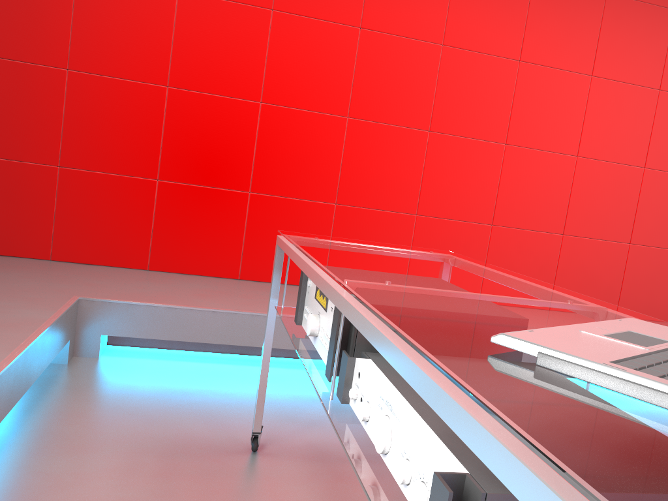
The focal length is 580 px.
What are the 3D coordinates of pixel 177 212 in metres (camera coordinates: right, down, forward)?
(-0.86, -0.21, 3.18)

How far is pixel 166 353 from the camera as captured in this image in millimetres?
2609

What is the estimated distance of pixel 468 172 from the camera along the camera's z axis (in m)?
3.51

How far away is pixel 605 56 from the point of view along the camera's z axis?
3594 millimetres

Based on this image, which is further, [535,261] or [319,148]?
[535,261]

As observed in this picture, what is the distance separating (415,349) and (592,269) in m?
3.59

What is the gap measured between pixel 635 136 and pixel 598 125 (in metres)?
0.28

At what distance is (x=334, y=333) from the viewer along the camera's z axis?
1.02m

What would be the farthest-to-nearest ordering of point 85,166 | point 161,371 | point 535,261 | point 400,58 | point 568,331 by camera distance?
point 535,261
point 400,58
point 85,166
point 161,371
point 568,331

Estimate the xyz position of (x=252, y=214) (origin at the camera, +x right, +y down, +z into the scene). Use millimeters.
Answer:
(-463, -205, 3270)

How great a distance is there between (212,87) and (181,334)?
1.41 meters

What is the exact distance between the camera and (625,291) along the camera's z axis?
3.85 meters

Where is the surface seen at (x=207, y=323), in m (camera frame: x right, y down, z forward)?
(-0.54, 0.31, 2.50)

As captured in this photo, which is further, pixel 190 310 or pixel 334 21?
pixel 334 21

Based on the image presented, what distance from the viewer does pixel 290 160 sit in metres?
3.27

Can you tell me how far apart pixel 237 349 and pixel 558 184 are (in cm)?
226

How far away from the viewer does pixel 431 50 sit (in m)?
3.36

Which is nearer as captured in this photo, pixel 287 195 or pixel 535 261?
pixel 287 195

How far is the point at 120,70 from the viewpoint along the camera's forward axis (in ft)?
9.94

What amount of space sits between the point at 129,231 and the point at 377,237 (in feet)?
4.60

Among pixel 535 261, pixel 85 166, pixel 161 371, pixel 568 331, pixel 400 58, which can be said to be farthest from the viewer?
pixel 535 261

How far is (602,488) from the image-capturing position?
312 mm

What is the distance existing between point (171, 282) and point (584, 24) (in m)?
2.88
